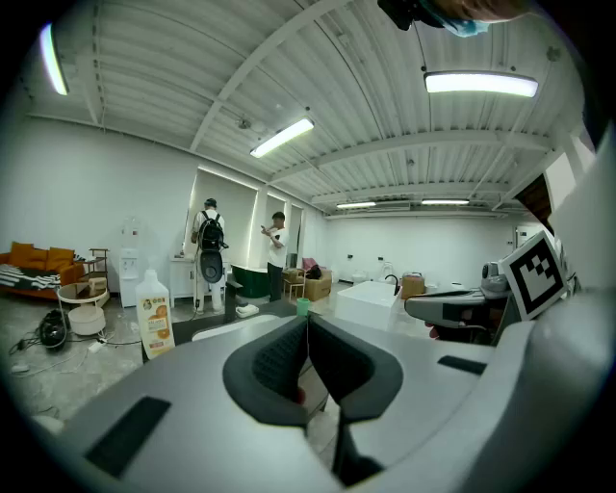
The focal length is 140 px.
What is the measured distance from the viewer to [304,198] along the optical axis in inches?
193.65

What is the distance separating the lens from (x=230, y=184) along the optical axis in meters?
3.243

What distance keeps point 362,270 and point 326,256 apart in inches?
64.18

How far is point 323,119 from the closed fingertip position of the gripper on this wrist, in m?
2.587

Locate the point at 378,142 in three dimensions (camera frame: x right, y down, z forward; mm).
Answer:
(1197, -1717, 2041)

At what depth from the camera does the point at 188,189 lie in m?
2.401

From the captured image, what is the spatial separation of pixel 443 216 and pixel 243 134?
610.5 centimetres

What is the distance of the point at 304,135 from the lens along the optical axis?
2198 millimetres

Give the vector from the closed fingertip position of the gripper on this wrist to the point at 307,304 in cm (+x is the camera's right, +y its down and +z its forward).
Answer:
(-1.2, 30.5, 70.5)

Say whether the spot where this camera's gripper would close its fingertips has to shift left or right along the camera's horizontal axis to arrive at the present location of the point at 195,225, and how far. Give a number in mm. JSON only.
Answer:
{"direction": "left", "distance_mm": 1695}

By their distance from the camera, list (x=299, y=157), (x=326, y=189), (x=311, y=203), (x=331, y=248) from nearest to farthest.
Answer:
(x=299, y=157), (x=326, y=189), (x=311, y=203), (x=331, y=248)

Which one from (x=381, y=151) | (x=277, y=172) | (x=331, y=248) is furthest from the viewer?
(x=331, y=248)

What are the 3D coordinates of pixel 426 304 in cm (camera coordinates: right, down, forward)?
(15.4, 7.9, 15.0)

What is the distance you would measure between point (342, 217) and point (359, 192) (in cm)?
157.4

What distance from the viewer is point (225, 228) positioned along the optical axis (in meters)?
3.235

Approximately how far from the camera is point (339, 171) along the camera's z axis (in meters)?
3.327

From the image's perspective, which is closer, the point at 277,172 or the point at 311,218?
the point at 277,172

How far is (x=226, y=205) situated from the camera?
320.9cm

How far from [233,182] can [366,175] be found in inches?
132.43

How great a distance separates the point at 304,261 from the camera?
17.215 ft

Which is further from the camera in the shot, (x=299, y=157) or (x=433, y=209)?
(x=433, y=209)

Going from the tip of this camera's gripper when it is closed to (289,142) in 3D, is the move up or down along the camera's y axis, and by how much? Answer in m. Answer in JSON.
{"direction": "up", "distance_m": 1.967}

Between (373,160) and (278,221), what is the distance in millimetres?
2361

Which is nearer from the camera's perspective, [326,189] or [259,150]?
[259,150]

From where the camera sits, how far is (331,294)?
4.105 meters

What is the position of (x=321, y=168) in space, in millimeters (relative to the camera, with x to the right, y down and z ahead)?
(330, -1805, 3268)

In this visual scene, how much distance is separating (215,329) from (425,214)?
589.5 cm
